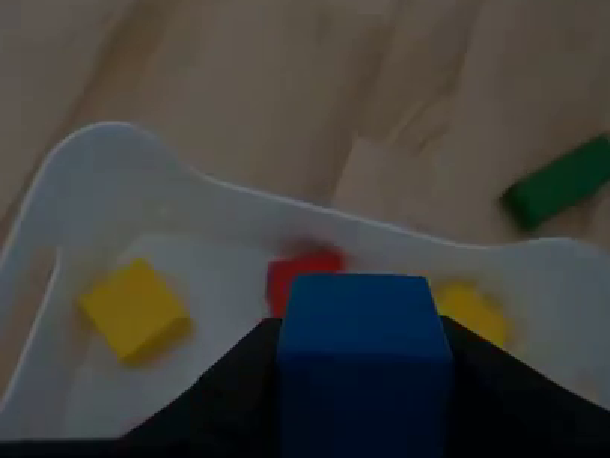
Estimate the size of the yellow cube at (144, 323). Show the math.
True size: about 3.6 cm
Endpoints: (110, 278), (163, 349)
Size in the image = sqrt((163 - 110)^2 + (349 - 278)^2) = 89 px
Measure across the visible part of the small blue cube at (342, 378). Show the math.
True size: about 2.8 cm
Endpoints: (280, 378), (452, 378)
Size in the image = 452 - 280 = 172 px
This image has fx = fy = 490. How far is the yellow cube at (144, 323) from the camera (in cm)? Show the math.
Depth = focal length * true size / size in the image = 490 * 3.6 / 89 = 19.8 cm
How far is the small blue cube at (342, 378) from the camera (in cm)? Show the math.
Depth = focal length * true size / size in the image = 490 * 2.8 / 172 = 8.0 cm
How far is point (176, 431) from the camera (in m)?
0.06
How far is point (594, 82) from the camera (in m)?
0.30
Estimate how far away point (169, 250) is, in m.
0.23
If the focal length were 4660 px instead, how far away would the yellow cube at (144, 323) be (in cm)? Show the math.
Depth = focal length * true size / size in the image = 4660 * 3.6 / 89 = 188.5 cm
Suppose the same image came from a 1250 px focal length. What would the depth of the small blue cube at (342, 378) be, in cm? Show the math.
Depth = focal length * true size / size in the image = 1250 * 2.8 / 172 = 20.3 cm
